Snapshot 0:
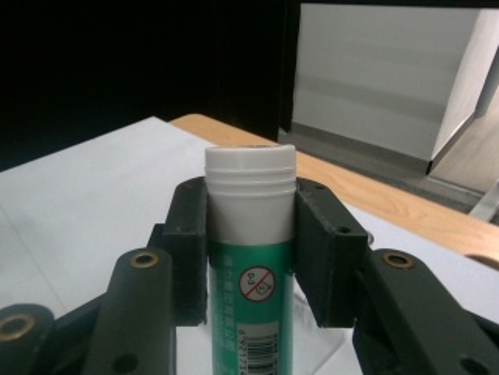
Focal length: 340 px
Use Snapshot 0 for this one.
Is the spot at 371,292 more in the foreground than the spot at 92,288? yes
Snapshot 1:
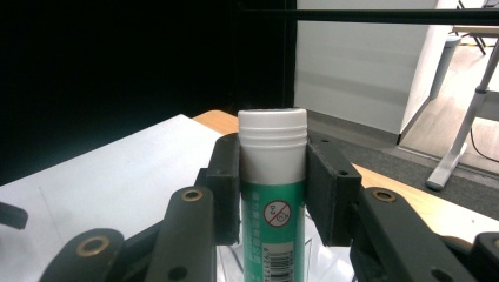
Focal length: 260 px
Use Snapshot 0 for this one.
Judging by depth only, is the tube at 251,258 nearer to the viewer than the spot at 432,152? yes
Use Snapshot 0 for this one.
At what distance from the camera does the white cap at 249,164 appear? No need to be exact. Its depth is about 87 mm.
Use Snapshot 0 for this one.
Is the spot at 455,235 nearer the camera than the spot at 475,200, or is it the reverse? Looks like the spot at 455,235.
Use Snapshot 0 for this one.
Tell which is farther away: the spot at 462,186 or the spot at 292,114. It's the spot at 292,114.
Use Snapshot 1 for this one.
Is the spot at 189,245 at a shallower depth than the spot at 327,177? yes
